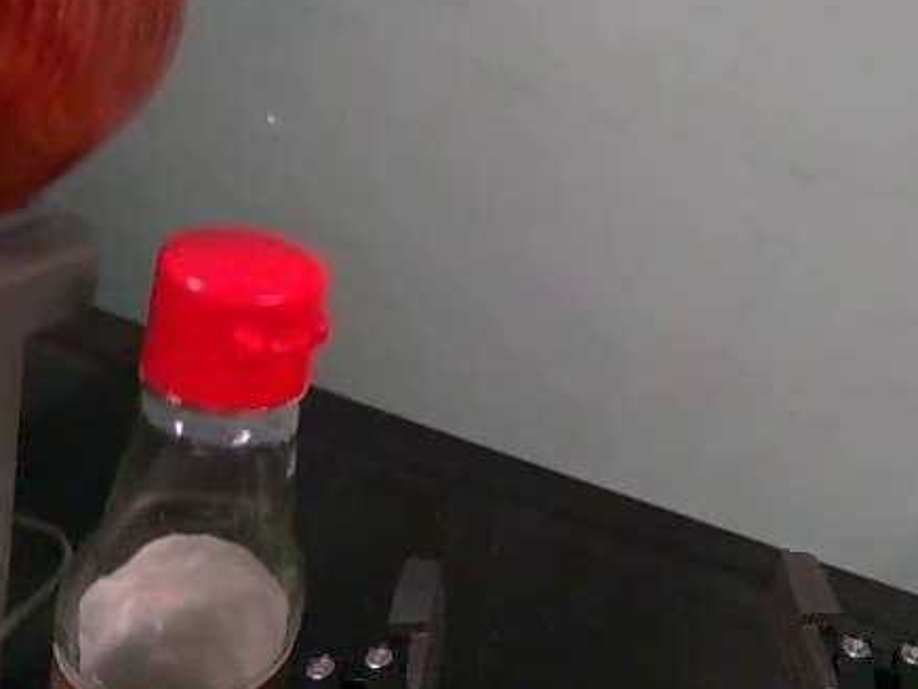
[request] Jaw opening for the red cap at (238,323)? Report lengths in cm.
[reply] approx. 2.9cm
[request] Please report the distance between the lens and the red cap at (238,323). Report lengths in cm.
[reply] approx. 13.4cm
